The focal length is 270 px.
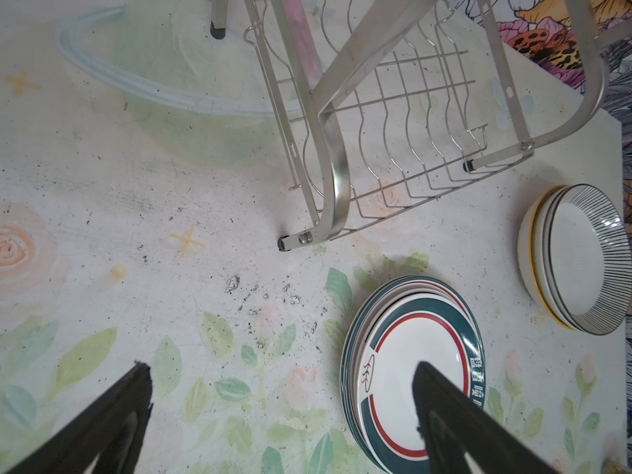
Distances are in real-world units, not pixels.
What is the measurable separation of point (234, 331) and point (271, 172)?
6.32 inches

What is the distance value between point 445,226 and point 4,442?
49.4 cm

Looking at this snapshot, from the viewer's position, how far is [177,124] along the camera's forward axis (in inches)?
9.74

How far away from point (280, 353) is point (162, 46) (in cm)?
31.7

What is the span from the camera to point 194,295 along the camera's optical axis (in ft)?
0.804

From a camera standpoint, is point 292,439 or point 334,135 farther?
point 292,439

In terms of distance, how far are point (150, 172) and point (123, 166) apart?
0.076ft

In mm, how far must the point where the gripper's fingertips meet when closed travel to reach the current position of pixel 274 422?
220

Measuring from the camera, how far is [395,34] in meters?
0.110

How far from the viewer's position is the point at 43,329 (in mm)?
193

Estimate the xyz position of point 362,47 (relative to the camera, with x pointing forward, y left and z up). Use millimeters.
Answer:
(118, -20, 78)

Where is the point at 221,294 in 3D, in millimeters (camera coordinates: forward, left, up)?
(257, 95, -53)

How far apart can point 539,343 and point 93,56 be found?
674mm

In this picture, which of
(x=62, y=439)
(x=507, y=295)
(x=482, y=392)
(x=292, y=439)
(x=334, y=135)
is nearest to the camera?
(x=62, y=439)

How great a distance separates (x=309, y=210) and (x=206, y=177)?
116 mm

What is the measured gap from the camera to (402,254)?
35.9cm

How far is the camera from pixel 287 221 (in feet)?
0.958

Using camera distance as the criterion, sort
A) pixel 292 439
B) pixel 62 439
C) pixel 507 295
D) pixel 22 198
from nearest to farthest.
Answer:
1. pixel 62 439
2. pixel 22 198
3. pixel 292 439
4. pixel 507 295

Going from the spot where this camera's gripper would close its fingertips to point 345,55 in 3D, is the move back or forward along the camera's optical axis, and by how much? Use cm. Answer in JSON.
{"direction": "forward", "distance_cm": 3.0}

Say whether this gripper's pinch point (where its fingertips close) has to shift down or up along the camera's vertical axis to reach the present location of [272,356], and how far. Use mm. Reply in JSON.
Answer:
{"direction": "down", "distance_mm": 67}

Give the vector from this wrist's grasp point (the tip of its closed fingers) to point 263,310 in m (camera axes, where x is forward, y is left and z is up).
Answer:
(0.179, 0.043, -0.023)

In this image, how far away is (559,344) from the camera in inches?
19.09

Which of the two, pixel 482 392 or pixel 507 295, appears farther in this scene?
pixel 507 295

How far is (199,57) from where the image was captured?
0.857 feet

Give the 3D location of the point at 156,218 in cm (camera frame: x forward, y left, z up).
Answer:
(23.4, 15.1, 1.7)

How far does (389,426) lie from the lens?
30.6 cm

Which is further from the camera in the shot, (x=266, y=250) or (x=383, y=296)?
(x=383, y=296)
